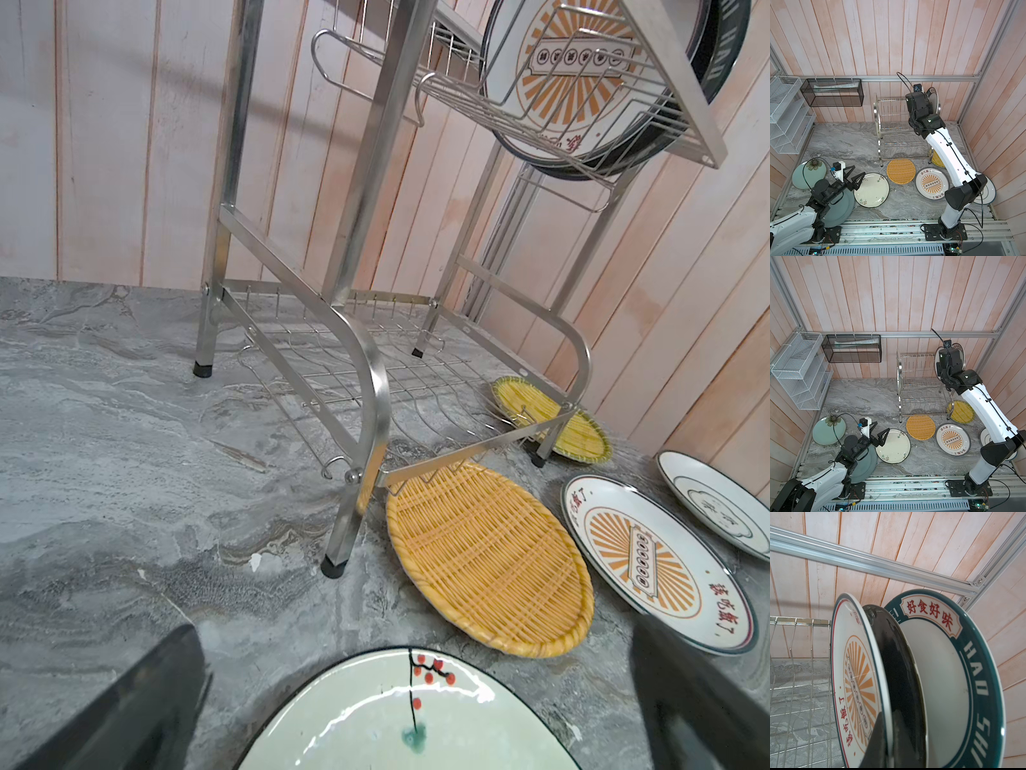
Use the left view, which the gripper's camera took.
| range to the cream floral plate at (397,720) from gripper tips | 17.1 cm |
